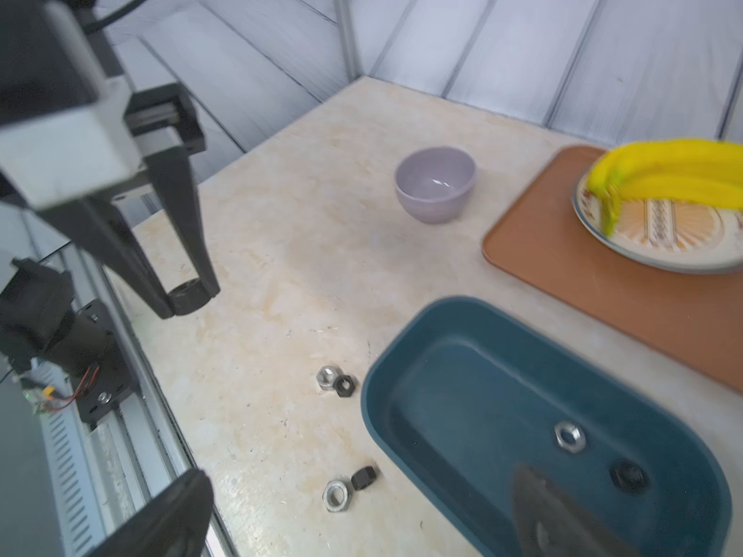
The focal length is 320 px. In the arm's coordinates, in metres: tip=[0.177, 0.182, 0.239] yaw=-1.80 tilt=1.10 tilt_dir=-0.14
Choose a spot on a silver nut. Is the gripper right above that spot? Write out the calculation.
Silver nut: at (335, 497)
Spot straight below the gripper: (412, 520)
Gap right in the picture ≈ -0.071 m
Gap up in the picture ≈ 0.017 m
Picture right, in the arm's axes = (cos(yaw), sin(yaw)) = (cos(-1.80), sin(-1.80)) = (-0.227, -0.974)
Picture up, in the arm's axes = (-sin(yaw), cos(yaw)) = (0.974, -0.227)
Move = gap right · picture right + gap up · picture up = -0.071 · (-0.227, -0.974) + 0.017 · (0.974, -0.227) = (0.033, 0.065) m
Target = tip + move = (0.177, 0.182) + (0.033, 0.065) = (0.210, 0.247) m
Length of the move = √(0.033² + 0.065²) = 0.073 m
Lined up (within 0.02 m)? 0.073 ≥ 0.02, so no
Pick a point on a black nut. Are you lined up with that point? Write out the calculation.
Black nut: at (363, 477)
Spot straight below the gripper: (412, 520)
Gap right in the picture ≈ -0.041 m
Gap up in the picture ≈ 0.030 m
Picture right, in the arm's axes = (cos(yaw), sin(yaw)) = (cos(-1.80), sin(-1.80)) = (-0.227, -0.974)
Picture up, in the arm's axes = (-sin(yaw), cos(yaw)) = (0.974, -0.227)
Move = gap right · picture right + gap up · picture up = -0.041 · (-0.227, -0.974) + 0.030 · (0.974, -0.227) = (0.039, 0.033) m
Target = tip + move = (0.177, 0.182) + (0.039, 0.033) = (0.216, 0.215) m
Length of the move = √(0.039² + 0.033²) = 0.051 m
Lined up (within 0.02 m)? 0.051 ≥ 0.02, so no
